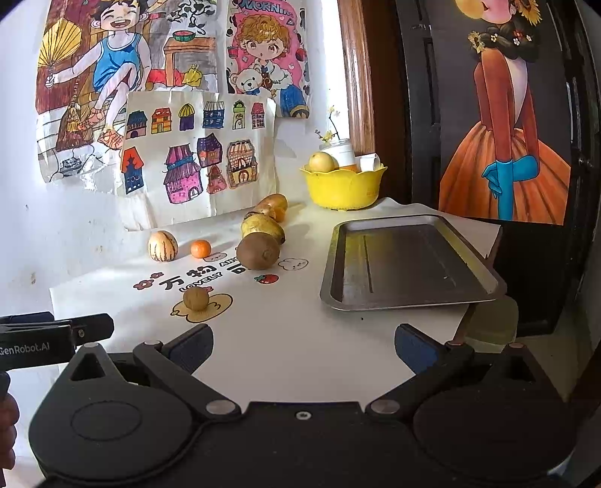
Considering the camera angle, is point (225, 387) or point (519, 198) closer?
point (225, 387)

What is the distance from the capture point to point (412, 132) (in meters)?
0.796

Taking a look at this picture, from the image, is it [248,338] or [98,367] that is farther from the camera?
[248,338]

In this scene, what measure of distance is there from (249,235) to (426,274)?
0.764 ft

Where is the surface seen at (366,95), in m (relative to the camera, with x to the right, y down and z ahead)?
(0.165, -0.427, 0.635)

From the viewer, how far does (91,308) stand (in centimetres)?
29.1

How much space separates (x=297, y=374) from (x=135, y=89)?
0.515 metres

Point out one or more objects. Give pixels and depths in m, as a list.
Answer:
- tray (409, 298): 0.274 m
- small orange (200, 249): 0.420 m
- mat (301, 338): 0.241 m
- kiwi (258, 250): 0.356 m

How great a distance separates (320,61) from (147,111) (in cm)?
51.0

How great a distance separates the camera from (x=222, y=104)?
496 millimetres

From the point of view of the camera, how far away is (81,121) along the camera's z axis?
314 millimetres

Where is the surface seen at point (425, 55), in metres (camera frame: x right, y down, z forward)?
(0.397, -0.664, 0.674)

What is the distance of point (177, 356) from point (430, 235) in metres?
0.437

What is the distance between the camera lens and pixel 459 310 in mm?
249

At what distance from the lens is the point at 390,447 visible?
0.141 feet

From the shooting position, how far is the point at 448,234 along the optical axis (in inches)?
15.96

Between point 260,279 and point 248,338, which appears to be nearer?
point 248,338

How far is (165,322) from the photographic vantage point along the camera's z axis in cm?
26.7
